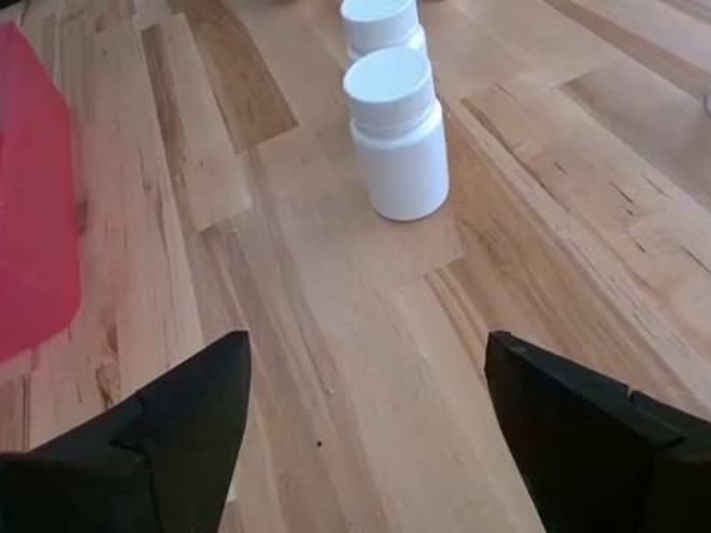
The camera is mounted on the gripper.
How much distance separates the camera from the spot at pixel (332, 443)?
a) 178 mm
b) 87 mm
a
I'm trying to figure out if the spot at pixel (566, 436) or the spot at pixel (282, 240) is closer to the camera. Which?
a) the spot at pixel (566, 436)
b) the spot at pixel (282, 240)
a
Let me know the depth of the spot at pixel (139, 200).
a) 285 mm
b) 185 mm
a
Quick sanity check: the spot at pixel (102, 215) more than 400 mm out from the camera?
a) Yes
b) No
b
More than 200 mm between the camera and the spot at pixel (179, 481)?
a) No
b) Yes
a
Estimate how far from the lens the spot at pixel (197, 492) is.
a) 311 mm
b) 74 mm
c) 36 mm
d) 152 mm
b
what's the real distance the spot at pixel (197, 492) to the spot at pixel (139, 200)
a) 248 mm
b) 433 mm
a
